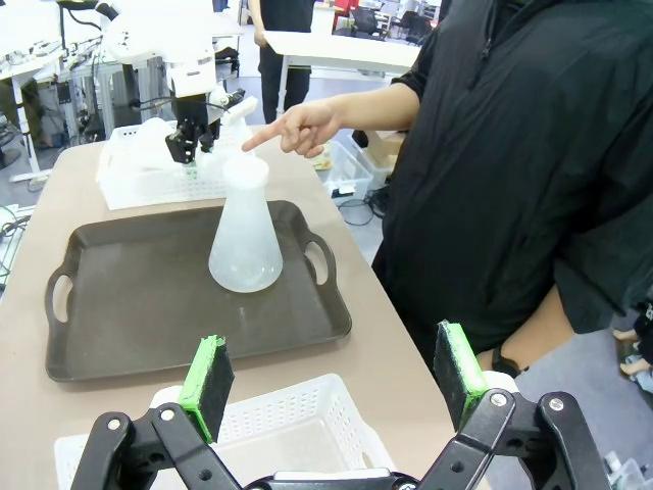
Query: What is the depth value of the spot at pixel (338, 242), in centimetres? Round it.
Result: Around 60 centimetres.
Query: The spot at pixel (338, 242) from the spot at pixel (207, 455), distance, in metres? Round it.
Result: Around 0.53 metres.
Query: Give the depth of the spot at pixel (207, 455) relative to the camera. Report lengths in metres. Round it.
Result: 0.07 metres from the camera.
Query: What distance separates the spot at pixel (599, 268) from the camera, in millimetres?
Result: Depth: 326 millimetres.
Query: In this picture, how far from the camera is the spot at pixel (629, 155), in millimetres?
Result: Depth: 271 millimetres.
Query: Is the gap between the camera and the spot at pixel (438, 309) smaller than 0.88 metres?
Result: yes
